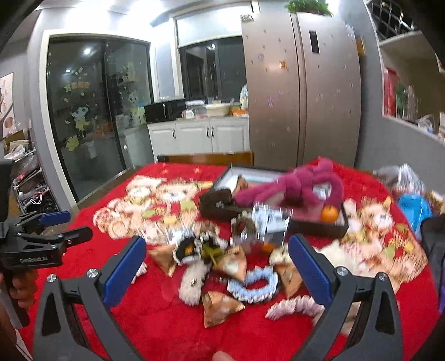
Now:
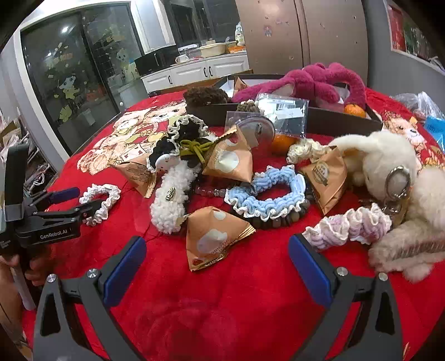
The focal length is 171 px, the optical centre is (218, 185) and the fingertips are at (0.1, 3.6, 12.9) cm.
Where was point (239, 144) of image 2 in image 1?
[240, 256]
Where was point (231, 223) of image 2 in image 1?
[231, 304]
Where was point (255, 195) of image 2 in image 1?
[245, 286]
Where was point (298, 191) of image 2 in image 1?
[272, 285]
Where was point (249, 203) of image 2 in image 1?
[242, 292]
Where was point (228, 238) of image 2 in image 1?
[229, 311]
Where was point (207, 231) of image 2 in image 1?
[219, 308]
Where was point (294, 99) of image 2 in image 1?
[282, 211]
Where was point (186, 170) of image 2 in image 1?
[203, 266]
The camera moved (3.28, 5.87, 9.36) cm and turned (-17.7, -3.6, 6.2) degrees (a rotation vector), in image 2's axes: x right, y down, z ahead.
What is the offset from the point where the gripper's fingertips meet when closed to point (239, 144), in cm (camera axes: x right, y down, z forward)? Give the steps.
In image 1: (240, 256)
Lens distortion: too large to triangulate
Depth by eye ≈ 14.1 cm
Right of the camera = (x - centre x) · depth / focal length = (239 - 218) · 14.1 / 171 = 1.7 cm
Down from the camera = (y - centre y) · depth / focal length = (144 - 185) · 14.1 / 171 = -3.4 cm
From the fingertips = (right, down, depth) - fingertips = (1.7, -3.4, 14.1) - (0.1, 3.6, 12.9) = (1.6, -7.0, 1.2) cm
Would the fingertips close on that exact spot? no
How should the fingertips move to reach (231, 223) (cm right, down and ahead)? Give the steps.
In image 1: (231, 304)
Lens distortion: too large to triangulate
Depth by eye ≈ 11.9 cm
Right of the camera = (x - centre x) · depth / focal length = (231 - 218) · 11.9 / 171 = 0.9 cm
Down from the camera = (y - centre y) · depth / focal length = (223 - 185) · 11.9 / 171 = 2.6 cm
From the fingertips = (right, down, depth) - fingertips = (0.9, 2.6, 11.9) - (0.1, 3.6, 12.9) = (0.8, -1.0, -1.0) cm
Would the fingertips close on that exact spot? maybe
